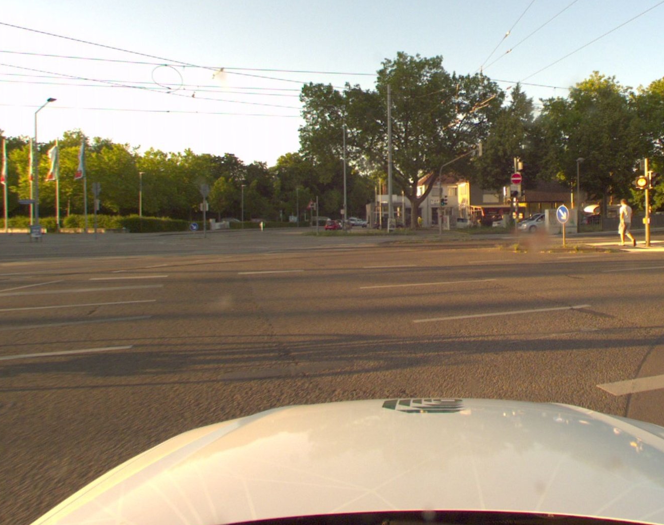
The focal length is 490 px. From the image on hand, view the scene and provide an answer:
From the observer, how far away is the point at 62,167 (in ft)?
226

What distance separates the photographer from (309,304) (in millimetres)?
7367

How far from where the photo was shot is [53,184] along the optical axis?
66.5 m

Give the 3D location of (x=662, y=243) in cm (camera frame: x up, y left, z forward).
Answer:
(61, -1181, 1582)

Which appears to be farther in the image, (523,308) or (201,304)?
(201,304)

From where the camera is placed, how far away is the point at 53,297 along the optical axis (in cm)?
875

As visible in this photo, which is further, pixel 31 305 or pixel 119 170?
pixel 119 170

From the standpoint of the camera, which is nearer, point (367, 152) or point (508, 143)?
point (508, 143)

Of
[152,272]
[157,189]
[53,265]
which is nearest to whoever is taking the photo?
[152,272]

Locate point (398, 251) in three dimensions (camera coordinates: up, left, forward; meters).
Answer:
(0.34, -2.09, 14.79)

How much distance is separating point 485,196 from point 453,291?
6356cm

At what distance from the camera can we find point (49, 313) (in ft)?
24.5

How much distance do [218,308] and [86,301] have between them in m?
2.27

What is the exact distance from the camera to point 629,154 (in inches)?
1518

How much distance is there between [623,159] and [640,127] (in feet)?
13.5

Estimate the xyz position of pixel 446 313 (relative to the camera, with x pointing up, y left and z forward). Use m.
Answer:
(-0.66, -1.54, 6.42)

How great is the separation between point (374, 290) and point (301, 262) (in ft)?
14.8

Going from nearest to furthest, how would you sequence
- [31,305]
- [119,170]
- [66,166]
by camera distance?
[31,305]
[66,166]
[119,170]

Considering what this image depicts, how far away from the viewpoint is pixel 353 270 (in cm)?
1100

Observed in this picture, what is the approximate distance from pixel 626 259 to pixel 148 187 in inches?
2975

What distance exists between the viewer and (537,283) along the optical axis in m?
8.45

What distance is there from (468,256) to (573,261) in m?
2.81

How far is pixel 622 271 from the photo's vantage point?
30.7ft
